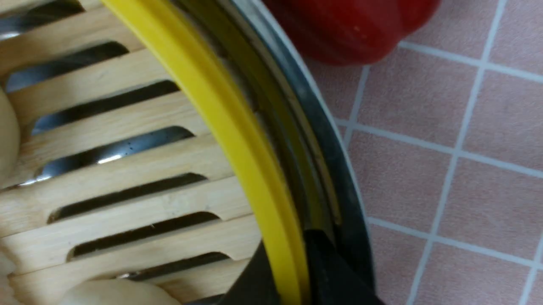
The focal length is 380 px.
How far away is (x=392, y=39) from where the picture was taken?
131mm

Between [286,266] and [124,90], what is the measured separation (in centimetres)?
7.4

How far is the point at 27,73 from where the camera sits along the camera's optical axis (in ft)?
0.388

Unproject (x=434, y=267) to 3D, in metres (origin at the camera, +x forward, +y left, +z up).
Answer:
(0.172, -0.069, -0.048)

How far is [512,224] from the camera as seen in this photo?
16.7 centimetres

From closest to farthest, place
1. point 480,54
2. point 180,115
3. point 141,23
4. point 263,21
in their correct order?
1. point 141,23
2. point 263,21
3. point 180,115
4. point 480,54

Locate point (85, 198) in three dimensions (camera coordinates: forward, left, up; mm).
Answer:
(123, 62, -12)

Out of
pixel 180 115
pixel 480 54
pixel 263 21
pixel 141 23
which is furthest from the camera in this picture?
pixel 480 54

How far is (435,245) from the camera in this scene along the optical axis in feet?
0.560

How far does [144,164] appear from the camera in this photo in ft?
0.396

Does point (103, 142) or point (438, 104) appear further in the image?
point (438, 104)

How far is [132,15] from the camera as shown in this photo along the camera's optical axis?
0.226 feet

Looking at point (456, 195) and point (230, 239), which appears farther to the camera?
point (456, 195)

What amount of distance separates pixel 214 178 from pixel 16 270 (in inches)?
2.95

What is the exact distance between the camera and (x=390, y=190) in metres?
0.169

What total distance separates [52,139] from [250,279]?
0.259 ft

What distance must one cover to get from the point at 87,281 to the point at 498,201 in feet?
0.538

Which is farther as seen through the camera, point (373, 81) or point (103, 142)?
point (373, 81)

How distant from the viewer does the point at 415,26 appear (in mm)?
133

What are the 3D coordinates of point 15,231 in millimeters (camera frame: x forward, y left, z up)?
(126, 86, -24)

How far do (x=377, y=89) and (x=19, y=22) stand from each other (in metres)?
0.130

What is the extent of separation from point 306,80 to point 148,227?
0.073 metres

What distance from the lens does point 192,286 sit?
13.0 centimetres
